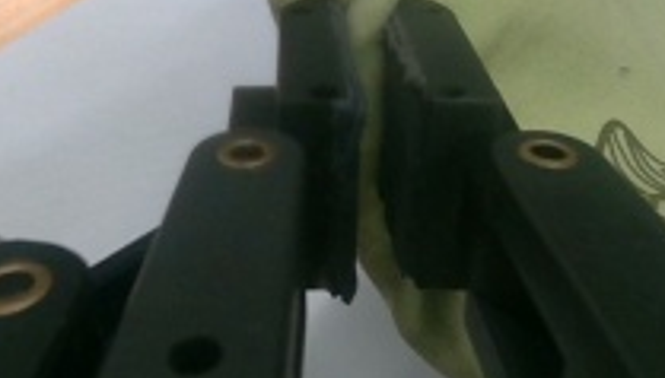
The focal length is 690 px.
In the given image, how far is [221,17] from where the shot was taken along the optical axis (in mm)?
301

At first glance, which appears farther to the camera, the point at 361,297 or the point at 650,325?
the point at 361,297

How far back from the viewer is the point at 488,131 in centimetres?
8.8

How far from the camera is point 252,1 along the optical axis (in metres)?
0.306

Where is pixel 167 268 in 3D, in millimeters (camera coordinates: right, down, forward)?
(-15, 7, 64)

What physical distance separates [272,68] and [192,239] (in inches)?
9.01

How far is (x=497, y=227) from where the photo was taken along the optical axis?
80 mm

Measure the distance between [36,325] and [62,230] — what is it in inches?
8.03

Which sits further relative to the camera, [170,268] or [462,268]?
[462,268]

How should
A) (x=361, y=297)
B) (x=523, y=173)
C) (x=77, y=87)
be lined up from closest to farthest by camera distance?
(x=523, y=173) → (x=361, y=297) → (x=77, y=87)

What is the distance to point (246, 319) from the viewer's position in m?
0.059

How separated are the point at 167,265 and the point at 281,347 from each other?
0.048 feet

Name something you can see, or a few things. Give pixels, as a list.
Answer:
- cloth (628, 23)

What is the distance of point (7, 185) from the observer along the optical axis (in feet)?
0.846

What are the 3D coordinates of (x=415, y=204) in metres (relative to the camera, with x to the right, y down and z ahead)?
(0.011, 0.002, 0.091)

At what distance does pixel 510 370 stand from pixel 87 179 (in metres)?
0.214

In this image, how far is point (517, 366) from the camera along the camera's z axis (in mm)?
81

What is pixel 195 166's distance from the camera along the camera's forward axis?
7.8 centimetres
